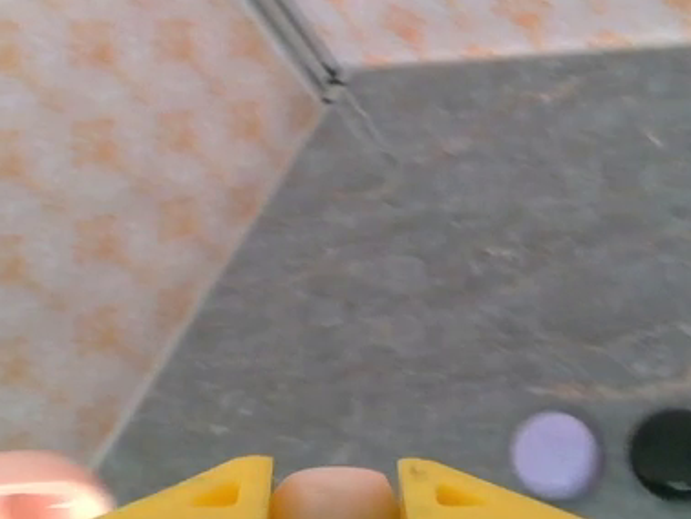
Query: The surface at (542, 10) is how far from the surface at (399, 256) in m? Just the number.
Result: 0.267
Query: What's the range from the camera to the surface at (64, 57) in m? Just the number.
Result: 0.662
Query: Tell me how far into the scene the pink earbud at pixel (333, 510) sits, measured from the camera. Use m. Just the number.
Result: 0.087
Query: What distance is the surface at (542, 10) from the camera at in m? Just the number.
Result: 0.644
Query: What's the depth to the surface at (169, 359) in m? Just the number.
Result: 0.687
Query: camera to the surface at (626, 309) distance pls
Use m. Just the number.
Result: 0.461
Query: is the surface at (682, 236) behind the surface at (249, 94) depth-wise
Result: no
